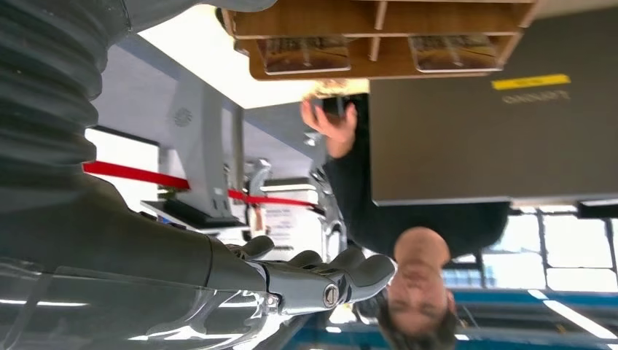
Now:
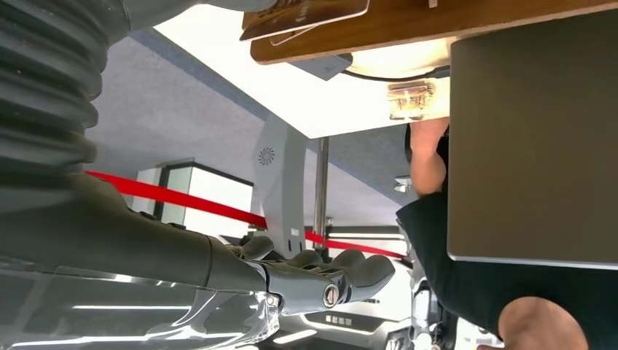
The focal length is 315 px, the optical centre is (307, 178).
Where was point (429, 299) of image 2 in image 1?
[339, 239]
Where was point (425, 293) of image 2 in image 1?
[336, 234]
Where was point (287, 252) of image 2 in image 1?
[213, 211]
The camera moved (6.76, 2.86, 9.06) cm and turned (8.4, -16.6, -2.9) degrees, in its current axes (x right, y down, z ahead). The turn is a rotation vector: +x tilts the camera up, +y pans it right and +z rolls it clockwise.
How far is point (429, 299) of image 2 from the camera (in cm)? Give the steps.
In image 1: (339, 239)
Lens distortion: small
With the camera's turn undone = (339, 239) rotated by (-8.4, 16.6, 2.9) degrees = (436, 300)
Shift in x = 436 - 429 = 7 px, too small to triangulate
Depth by eye ≈ 169.7 cm
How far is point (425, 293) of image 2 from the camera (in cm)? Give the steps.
In image 1: (336, 234)
Lens distortion: small
With the camera's turn undone = (336, 234) rotated by (-8.4, 16.6, 2.9) degrees = (432, 294)
Shift in x = 432 - 425 = 7 px, too small to triangulate
Depth by eye ≈ 170.6 cm
